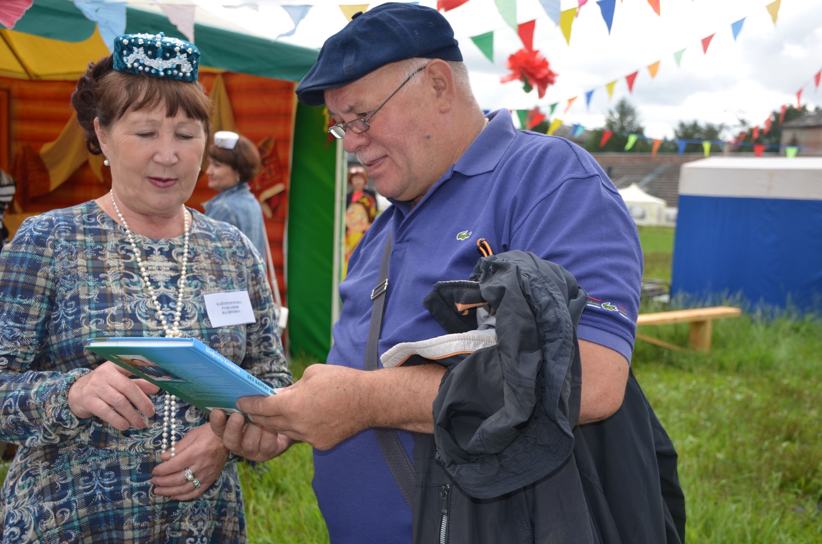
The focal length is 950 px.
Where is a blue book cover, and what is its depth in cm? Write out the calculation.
Location: (183, 369)
Endpoints: (90, 339), (275, 394)
Apparent size = √((275 - 90)² + (394 - 339)²) = 193 px
Physical size ≈ 22.9 cm
Depth = focal length · physical size / apparent size = 950 · 22.9 / 193 = 112.7 cm
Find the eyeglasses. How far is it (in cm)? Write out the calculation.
Location: (364, 122)
Endpoints: (335, 137), (427, 65)
Apparent size = √((427 - 335)² + (137 - 65)²) = 117 px
Physical size ≈ 16.0 cm
Depth = focal length · physical size / apparent size = 950 · 16.0 / 117 = 129.9 cm
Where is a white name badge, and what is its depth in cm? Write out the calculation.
Location: (228, 308)
Endpoints: (205, 306), (253, 310)
Apparent size = √((253 - 205)² + (310 - 306)²) = 48 px
Physical size ≈ 7.0 cm
Depth = focal length · physical size / apparent size = 950 · 7.0 / 48 = 138.5 cm
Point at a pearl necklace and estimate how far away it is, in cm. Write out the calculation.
Location: (165, 324)
Endpoints: (113, 191), (175, 453)
Apparent size = √((175 - 113)² + (453 - 191)²) = 269 px
Physical size ≈ 37.5 cm
Depth = focal length · physical size / apparent size = 950 · 37.5 / 269 = 132.4 cm
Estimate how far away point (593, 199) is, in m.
1.070
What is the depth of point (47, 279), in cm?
128.0
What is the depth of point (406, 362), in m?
1.088
